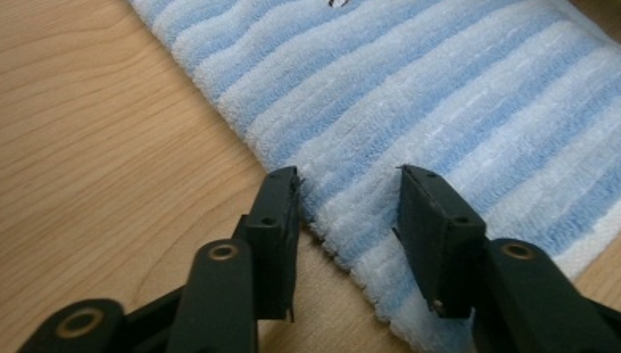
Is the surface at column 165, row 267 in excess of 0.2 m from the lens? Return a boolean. False
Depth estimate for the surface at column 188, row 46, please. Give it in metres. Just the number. 0.134
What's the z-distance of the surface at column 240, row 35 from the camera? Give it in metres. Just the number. 0.132
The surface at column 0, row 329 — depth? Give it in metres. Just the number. 0.095
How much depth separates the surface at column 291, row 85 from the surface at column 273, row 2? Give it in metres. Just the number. 0.031
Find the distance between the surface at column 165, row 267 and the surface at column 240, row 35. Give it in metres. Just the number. 0.088
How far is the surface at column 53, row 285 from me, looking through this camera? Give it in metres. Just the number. 0.101
